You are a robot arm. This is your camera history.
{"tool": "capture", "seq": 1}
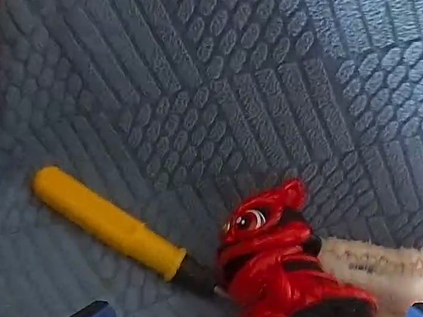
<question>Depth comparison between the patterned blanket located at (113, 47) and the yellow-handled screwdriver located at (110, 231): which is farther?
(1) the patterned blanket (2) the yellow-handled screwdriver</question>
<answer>2</answer>
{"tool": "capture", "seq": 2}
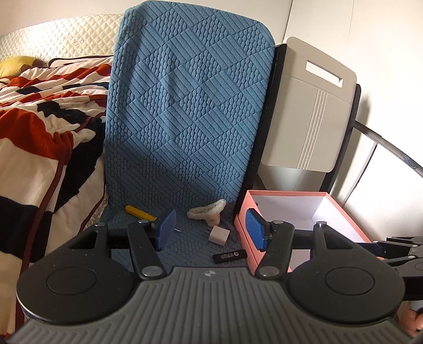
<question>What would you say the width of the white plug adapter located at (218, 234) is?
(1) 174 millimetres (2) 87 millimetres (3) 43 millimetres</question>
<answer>3</answer>
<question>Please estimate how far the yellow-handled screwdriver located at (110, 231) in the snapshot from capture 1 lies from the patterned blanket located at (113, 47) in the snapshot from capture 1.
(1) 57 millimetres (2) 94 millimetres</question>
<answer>2</answer>
